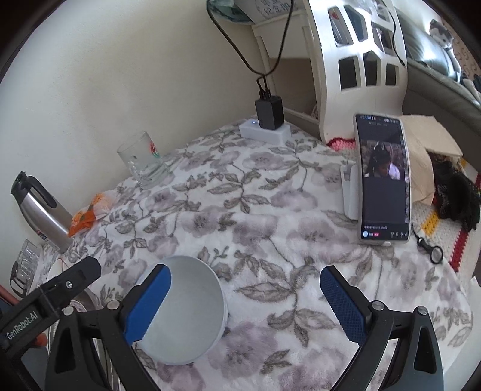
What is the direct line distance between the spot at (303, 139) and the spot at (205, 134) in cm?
roughly 27.3 centimetres
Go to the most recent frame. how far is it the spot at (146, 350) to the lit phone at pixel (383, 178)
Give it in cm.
roughly 31.5 centimetres
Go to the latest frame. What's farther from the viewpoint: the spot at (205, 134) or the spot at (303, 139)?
the spot at (205, 134)
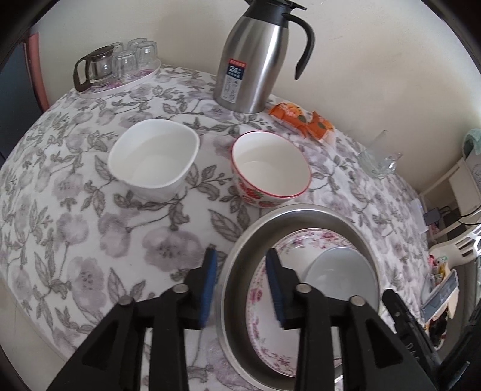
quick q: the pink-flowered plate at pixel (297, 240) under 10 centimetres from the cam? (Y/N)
N
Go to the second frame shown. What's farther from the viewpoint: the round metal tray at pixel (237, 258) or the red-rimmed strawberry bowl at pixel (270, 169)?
the red-rimmed strawberry bowl
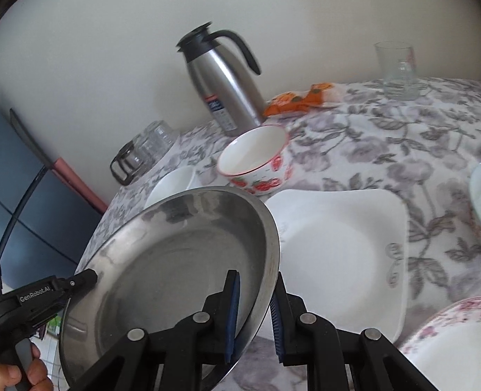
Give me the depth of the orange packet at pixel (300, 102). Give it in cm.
roughly 40.2 centimetres
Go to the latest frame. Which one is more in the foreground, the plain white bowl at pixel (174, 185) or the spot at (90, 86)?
the plain white bowl at pixel (174, 185)
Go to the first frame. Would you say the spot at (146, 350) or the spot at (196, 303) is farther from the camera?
the spot at (196, 303)
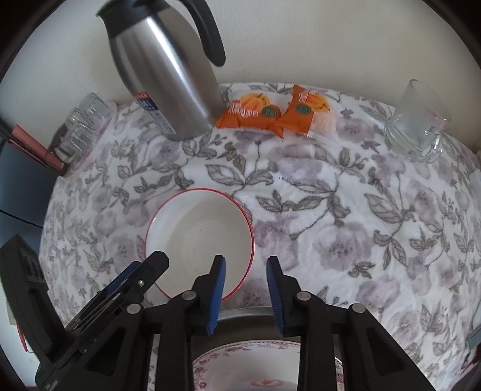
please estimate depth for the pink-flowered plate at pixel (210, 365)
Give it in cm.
roughly 14.1 centimetres
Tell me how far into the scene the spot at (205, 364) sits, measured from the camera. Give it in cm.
roughly 13.8 centimetres
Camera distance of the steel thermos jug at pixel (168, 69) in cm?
roughly 16.3 centimetres
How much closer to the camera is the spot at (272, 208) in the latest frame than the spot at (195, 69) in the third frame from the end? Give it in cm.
21.5 centimetres
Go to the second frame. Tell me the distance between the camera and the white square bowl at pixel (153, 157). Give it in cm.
roughly 26.0 centimetres
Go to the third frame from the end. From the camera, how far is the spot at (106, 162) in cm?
roughly 23.5 centimetres
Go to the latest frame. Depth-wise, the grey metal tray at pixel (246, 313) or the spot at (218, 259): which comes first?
the spot at (218, 259)
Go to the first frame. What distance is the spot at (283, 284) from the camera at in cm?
roughly 18.7 centimetres
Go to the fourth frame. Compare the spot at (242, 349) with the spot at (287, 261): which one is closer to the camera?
the spot at (242, 349)
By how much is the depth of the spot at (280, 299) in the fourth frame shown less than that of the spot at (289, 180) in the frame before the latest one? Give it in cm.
22.8 centimetres
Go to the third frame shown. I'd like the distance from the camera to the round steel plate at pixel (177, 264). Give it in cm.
roughly 19.2 centimetres
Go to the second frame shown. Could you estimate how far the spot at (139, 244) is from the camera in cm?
roughly 20.3 centimetres
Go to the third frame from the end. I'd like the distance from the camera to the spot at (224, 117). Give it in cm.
roughly 34.1 centimetres
